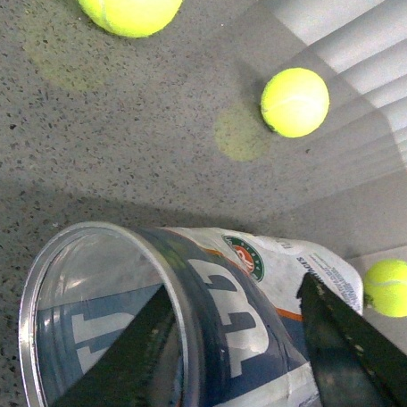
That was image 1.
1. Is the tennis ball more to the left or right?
Right
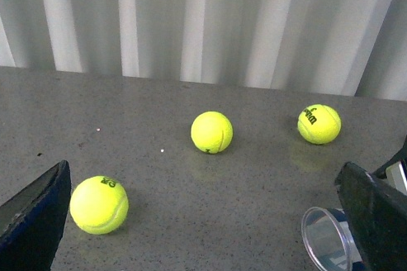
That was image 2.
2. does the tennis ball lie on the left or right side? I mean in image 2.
Left
